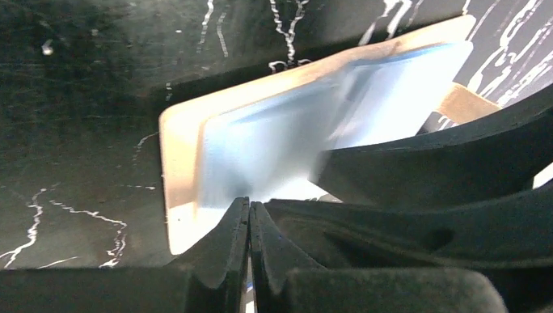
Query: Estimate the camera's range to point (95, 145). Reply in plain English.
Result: Seen from the camera, point (95, 145) lies at a depth of 9.8 cm.
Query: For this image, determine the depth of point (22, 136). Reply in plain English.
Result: The distance between the lens and point (22, 136) is 8.3 cm.
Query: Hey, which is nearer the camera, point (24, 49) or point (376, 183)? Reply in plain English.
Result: Of point (24, 49) and point (376, 183), nearest the camera position is point (24, 49).
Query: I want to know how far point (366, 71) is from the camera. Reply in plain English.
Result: From the viewpoint of this photo, point (366, 71) is 14.8 cm away.
